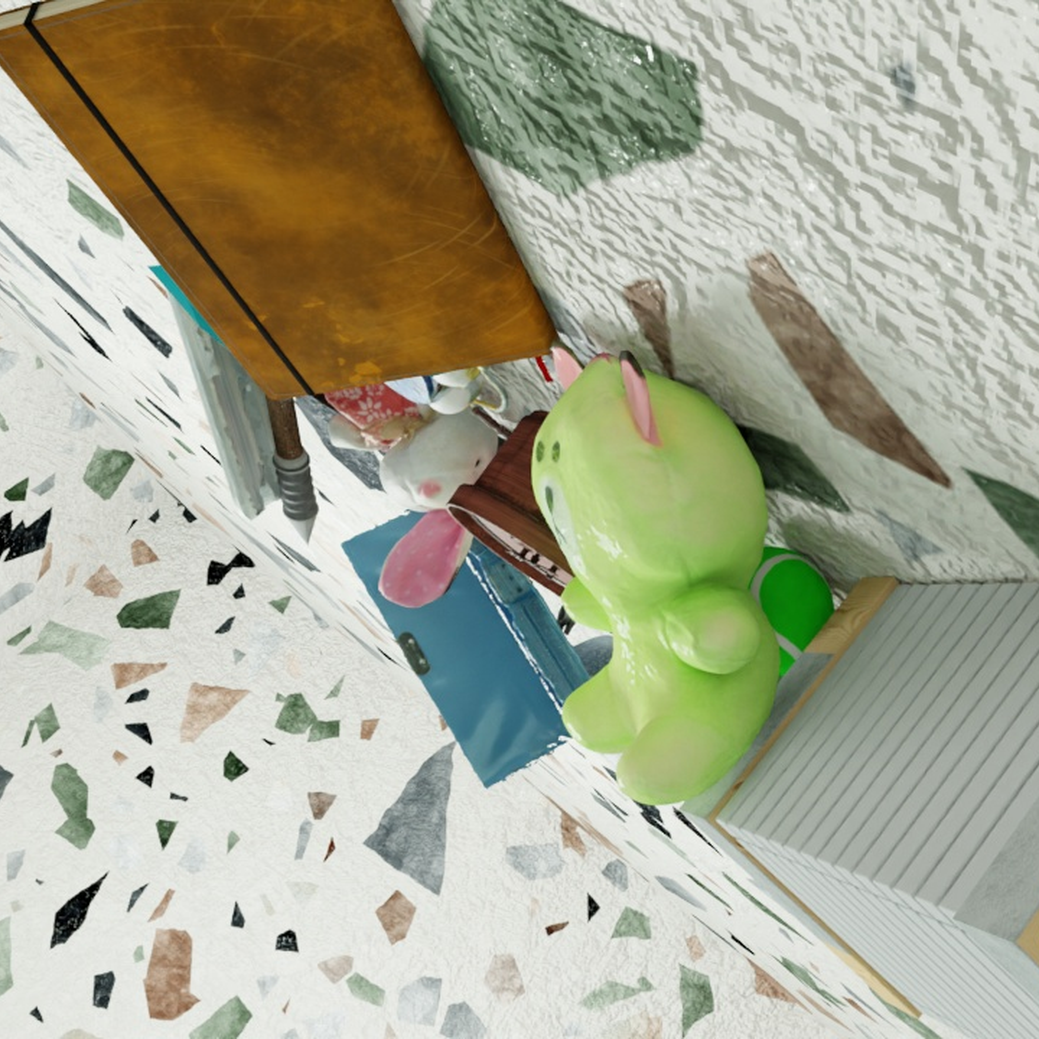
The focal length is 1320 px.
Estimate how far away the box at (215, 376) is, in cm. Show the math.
Edge pixels: (164, 269), (252, 518)
Physical size ≈ 17.1 cm
Apparent size = √((252 − 164)² + (518 − 269)²) = 264 px
Distance = focal length × physical size / apparent size = 1320 × 17.1 / 264 = 85.5 cm
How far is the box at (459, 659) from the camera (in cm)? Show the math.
Edge pixels: (406, 513), (549, 753)
Physical size ≈ 20.9 cm
Apparent size = √((549 − 406)² + (753 − 513)²) = 279 px
Distance = focal length × physical size / apparent size = 1320 × 20.9 / 279 = 98.9 cm
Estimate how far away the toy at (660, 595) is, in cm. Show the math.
Edge pixels: (628, 351), (687, 801)
Physical size ≈ 20.5 cm
Apparent size = √((687 − 628)² + (801 − 351)²) = 454 px
Distance = focal length × physical size / apparent size = 1320 × 20.5 / 454 = 59.6 cm
